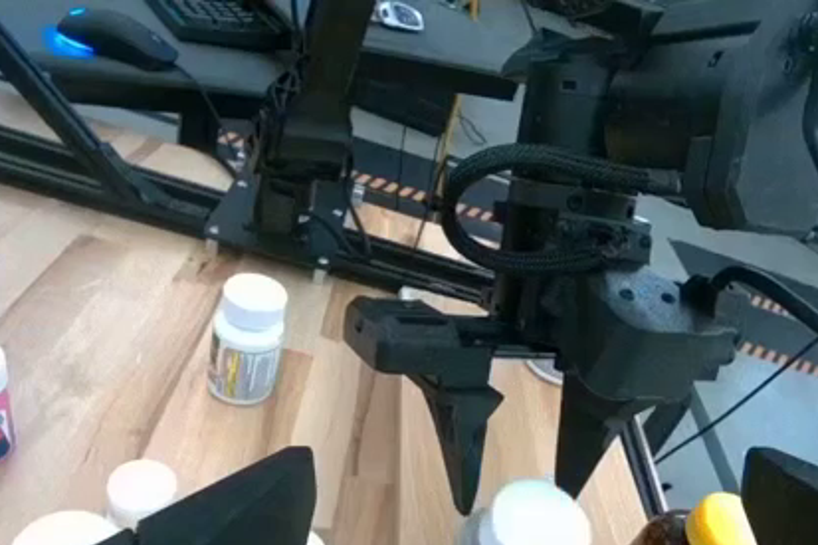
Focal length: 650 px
Q1. Name the side of the cap @ (x=715, y=532) where the white bottle @ (x=246, y=347) isn't, right or left.
A1. right

Q2. If you tore the picture into two strips with a vertical tear separating the cap @ (x=715, y=532) from the white bottle @ (x=246, y=347), which strip would the cap @ (x=715, y=532) be on, the right or left strip?
A2. right

Q3. If the robot must leave behind whichever item appears nearer the top of the photo, which of the cap @ (x=715, y=532) or the white bottle @ (x=246, y=347) does it take?
A3. the cap

